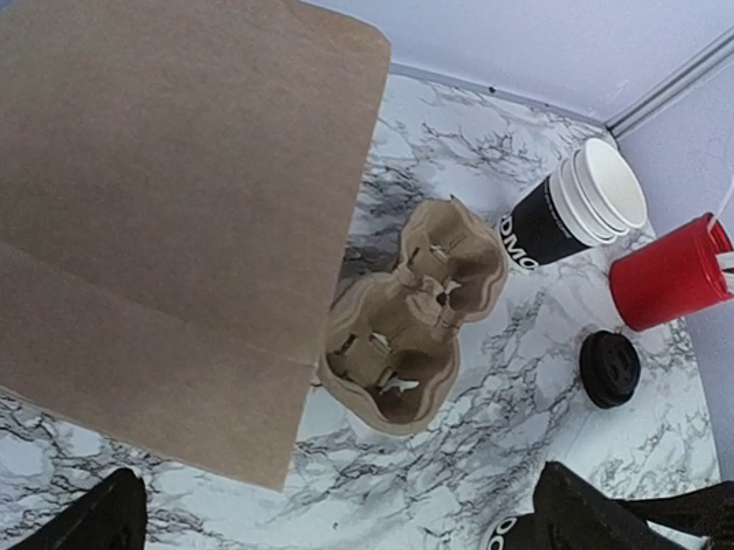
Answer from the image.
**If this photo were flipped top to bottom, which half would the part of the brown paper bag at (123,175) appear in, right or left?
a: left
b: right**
a

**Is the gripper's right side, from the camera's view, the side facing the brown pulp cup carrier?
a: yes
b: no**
a

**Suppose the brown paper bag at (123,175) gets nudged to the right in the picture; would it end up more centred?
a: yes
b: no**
a

